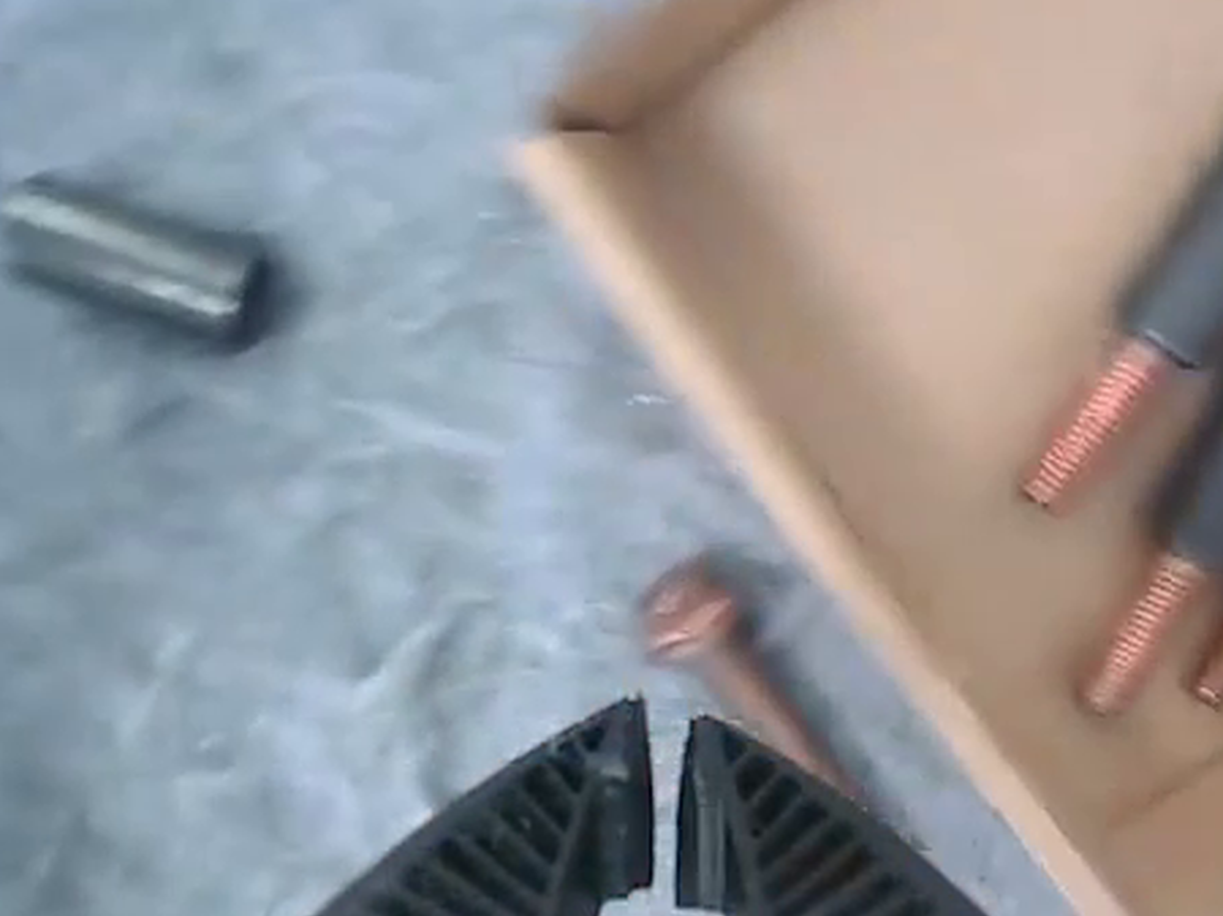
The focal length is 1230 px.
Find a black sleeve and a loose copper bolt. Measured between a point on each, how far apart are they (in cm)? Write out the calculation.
Black sleeve: pixel (139, 262), depth ≈ 20.0 cm
Loose copper bolt: pixel (702, 637), depth ≈ 21.3 cm
Offset in the image plane ≈ 11.0 cm
Depth offset = 21.3 − 20.0 = 1.3 cm
Total distance = √(offset in the image plane² + depth offset²) = √(11.0² + 1.3²) = 11.1 cm
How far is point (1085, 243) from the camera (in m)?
0.207
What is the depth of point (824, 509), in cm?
18.3
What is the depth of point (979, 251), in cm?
20.8
